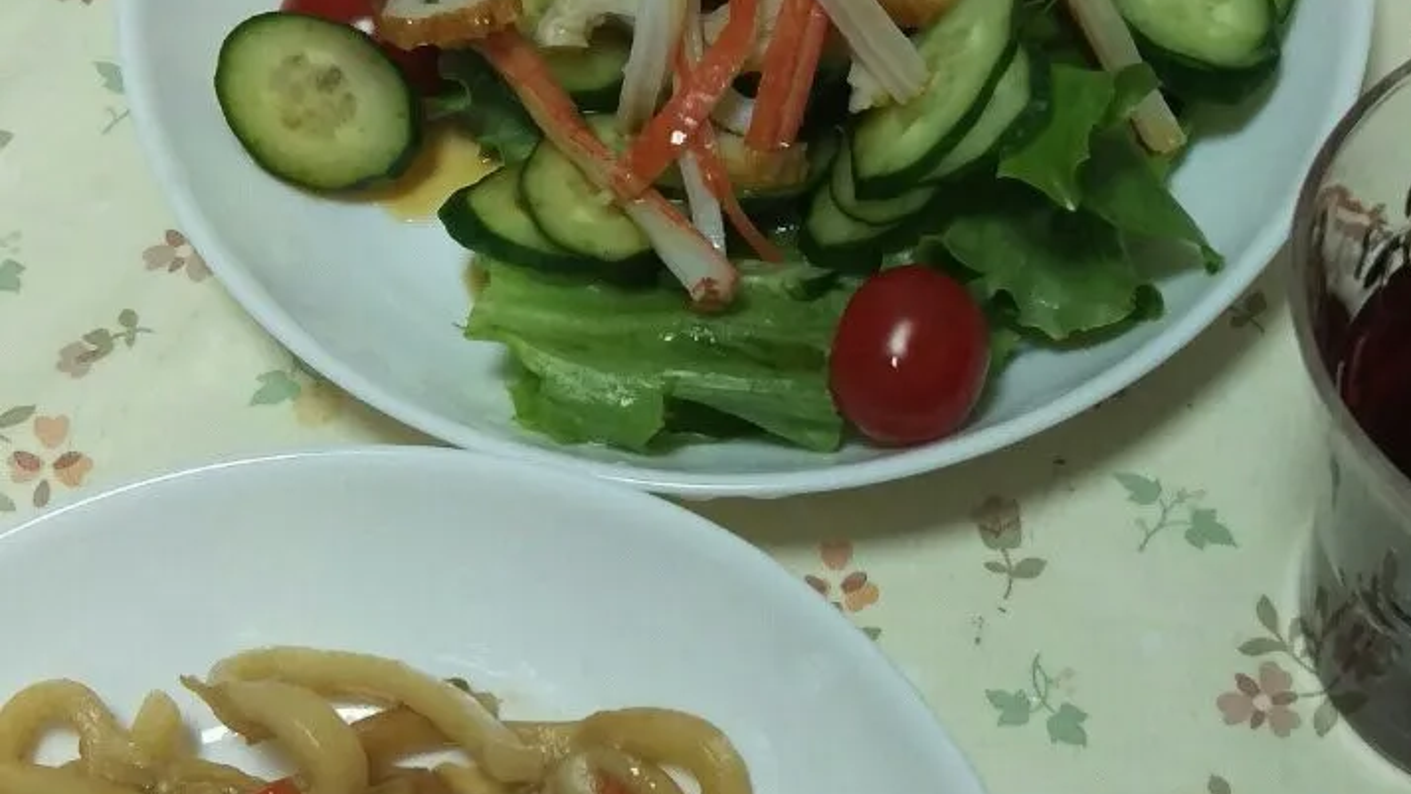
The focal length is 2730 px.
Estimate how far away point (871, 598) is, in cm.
40.4
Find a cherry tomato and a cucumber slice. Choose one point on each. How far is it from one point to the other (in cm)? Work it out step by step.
Cherry tomato: at (909, 355), depth: about 38.8 cm
Cucumber slice: at (946, 86), depth: about 41.0 cm
Difference across the image: about 4.4 cm
Depth difference = 41.0 - 38.8 = 2.2 cm
Distance = sqrt(difference across the image^2 + depth difference^2) = sqrt(4.4^2 + 2.2^2) = 4.9 cm
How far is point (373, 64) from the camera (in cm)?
42.3
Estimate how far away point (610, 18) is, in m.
0.43
